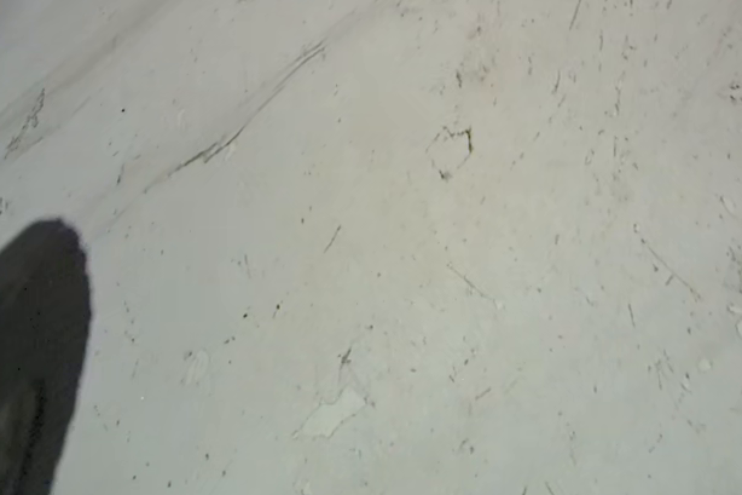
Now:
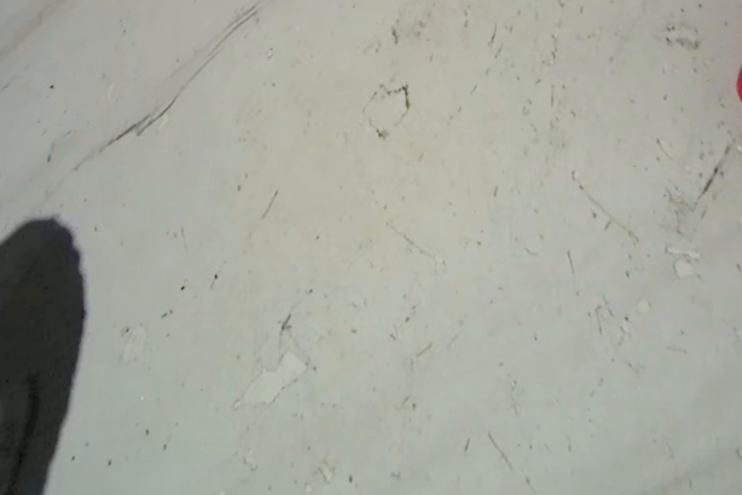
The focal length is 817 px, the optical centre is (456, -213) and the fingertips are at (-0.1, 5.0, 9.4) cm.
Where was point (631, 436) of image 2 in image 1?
out of view
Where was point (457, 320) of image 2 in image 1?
[516, 365]
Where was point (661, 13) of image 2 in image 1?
[726, 71]
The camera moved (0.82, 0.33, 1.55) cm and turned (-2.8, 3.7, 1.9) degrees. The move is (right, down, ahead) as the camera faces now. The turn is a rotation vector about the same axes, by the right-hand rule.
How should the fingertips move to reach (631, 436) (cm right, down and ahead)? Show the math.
In image 1: out of view, so can't triangulate
Depth by eye ≈ 26.0 cm
Right of the camera ≈ 5.6 cm
Down from the camera ≈ 19.4 cm
Offset = (right, down, depth) - fingertips = (5.6, 19.4, 26.0) - (-0.1, 5.0, 9.4) = (5.7, 14.4, 16.6) cm
Would closing now pinch that exact spot? no
